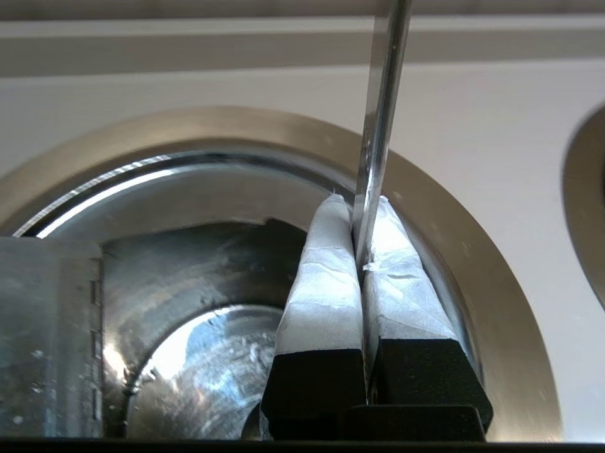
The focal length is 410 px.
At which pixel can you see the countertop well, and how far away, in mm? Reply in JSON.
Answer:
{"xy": [479, 302], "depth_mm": 202}

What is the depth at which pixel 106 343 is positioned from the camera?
0.18m

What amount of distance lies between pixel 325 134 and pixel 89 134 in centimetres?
13.9

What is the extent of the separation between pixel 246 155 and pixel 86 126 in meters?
0.10

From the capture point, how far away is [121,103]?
0.855 feet

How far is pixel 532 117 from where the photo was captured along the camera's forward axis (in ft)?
0.93

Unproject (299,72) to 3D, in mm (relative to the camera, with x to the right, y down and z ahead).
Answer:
(-2, -106, 283)

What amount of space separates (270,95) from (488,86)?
0.530ft

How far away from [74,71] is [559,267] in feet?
1.03

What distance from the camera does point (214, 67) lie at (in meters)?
0.28

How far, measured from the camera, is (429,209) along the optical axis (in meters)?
0.23

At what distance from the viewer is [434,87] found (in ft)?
0.96

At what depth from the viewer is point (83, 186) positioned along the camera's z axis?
0.22 meters

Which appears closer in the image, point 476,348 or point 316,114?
point 476,348

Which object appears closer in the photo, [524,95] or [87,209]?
[87,209]

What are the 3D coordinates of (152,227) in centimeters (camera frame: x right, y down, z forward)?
(-7.7, 0.1, 21.4)

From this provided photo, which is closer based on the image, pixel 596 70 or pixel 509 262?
pixel 509 262

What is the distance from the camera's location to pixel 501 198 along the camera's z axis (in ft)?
0.81

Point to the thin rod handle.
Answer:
(375, 125)
